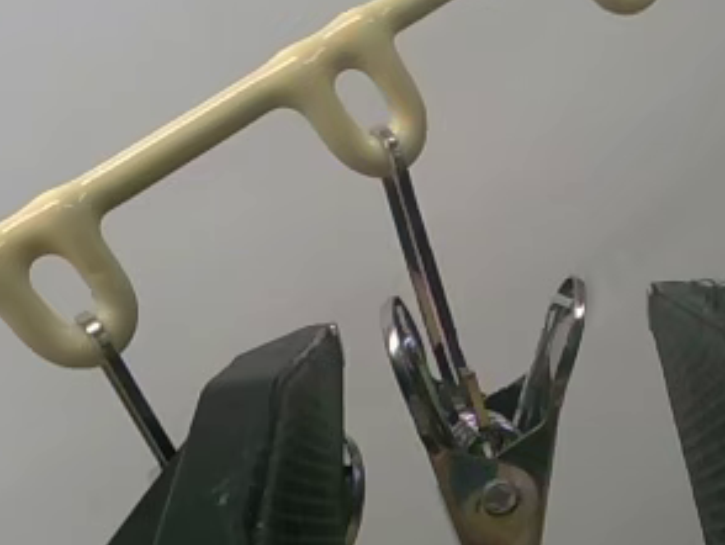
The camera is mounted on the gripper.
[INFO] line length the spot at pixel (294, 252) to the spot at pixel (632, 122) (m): 0.245
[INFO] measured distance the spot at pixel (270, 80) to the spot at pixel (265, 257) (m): 0.473
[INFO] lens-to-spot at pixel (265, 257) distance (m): 0.601
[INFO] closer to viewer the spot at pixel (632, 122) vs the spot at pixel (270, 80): spot at pixel (270, 80)
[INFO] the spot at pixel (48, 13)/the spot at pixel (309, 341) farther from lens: spot at pixel (48, 13)
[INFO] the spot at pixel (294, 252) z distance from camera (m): 0.602
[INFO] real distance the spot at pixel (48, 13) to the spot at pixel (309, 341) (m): 0.512
